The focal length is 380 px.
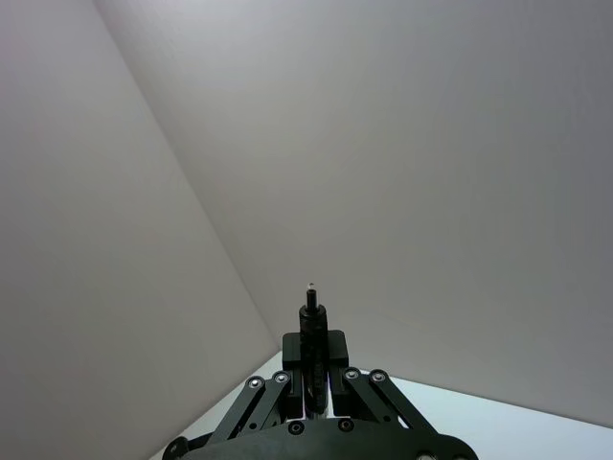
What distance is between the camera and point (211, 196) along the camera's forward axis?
946 mm

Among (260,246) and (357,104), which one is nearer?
(357,104)

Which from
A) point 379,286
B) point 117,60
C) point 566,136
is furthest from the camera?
point 117,60

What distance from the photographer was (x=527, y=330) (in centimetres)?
48.8

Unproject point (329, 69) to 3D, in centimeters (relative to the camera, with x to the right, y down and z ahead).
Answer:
(2.9, -22.9, 53.4)

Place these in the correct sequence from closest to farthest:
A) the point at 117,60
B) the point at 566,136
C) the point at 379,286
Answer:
the point at 566,136, the point at 379,286, the point at 117,60

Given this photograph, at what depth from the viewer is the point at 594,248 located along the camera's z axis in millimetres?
397

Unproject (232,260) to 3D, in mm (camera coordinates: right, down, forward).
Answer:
(-207, 82, 1027)

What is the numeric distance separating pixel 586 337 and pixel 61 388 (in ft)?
2.83

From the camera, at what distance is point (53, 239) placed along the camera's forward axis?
2.346 feet

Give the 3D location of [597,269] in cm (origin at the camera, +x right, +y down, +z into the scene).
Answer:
(31.3, 4.3, 40.3)

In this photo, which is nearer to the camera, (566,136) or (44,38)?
(566,136)

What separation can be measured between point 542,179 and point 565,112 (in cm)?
7.3

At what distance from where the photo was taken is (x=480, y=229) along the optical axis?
48.5 cm

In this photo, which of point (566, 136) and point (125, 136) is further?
point (125, 136)

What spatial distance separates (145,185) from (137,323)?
30.4cm

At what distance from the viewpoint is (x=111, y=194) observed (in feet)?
2.59

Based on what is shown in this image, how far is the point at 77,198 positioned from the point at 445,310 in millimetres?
718

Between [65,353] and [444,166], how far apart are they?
75.8cm

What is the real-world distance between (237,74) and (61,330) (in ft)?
1.92

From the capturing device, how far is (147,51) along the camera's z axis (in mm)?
826

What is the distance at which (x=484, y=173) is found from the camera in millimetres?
455

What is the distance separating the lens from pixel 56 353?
71.1cm
